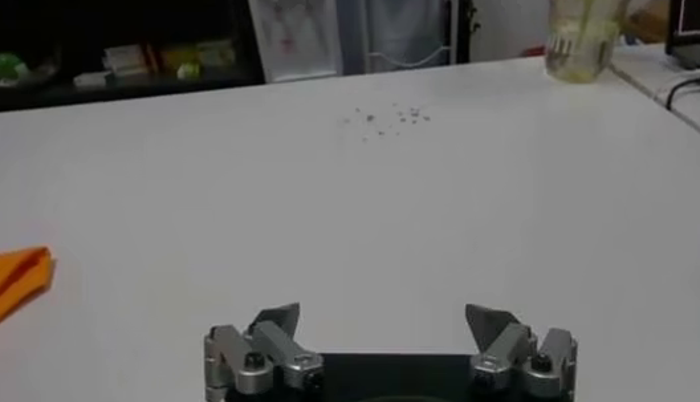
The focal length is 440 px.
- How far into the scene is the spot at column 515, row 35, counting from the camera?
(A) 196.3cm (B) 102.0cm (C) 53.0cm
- A
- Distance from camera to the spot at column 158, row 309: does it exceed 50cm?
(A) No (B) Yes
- A
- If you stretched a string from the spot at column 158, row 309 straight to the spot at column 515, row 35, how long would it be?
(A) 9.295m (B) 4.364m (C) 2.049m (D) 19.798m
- C
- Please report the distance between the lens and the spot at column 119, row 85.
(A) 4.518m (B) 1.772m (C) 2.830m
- B
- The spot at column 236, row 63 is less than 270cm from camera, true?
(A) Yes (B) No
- A
